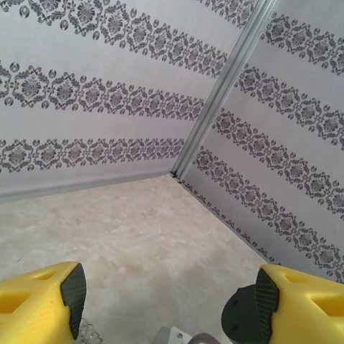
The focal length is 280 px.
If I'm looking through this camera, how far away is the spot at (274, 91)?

73.4 cm

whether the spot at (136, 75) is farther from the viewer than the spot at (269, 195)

nope

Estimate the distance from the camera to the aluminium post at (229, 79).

78.9 cm

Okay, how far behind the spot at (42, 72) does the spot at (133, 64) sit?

11.9 cm

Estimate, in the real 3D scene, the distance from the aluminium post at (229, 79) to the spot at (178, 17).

26.8 cm

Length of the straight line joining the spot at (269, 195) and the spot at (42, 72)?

61.3 cm

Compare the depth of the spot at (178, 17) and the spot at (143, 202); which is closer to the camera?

the spot at (178, 17)

